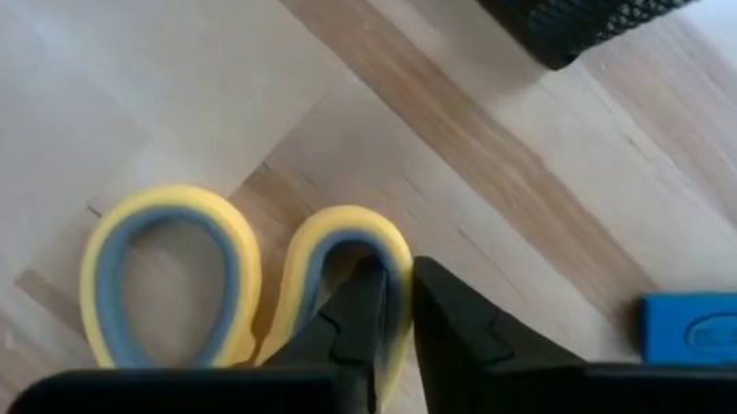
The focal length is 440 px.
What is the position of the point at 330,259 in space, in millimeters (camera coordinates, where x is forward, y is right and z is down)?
(98, -8, 12)

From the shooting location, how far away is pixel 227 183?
9.2cm

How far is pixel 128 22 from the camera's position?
0.087 meters

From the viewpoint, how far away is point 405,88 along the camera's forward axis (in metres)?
0.097

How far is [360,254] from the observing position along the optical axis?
9.9 centimetres

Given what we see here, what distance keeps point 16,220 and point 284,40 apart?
6.6 centimetres

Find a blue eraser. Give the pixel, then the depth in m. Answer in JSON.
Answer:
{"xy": [711, 327], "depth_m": 0.110}

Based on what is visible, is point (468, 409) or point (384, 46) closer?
point (468, 409)

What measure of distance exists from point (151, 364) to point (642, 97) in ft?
0.418

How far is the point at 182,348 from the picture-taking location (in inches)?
3.65

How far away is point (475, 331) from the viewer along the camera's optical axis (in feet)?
0.224

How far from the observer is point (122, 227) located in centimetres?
8.7

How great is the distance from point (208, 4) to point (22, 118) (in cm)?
4.4

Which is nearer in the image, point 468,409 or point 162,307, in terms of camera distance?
point 468,409

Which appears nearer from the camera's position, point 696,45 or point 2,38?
point 2,38

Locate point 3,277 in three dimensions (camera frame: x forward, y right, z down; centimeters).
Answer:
(8.6, -7.4, 1.4)

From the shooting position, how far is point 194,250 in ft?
0.299

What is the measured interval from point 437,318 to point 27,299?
82mm
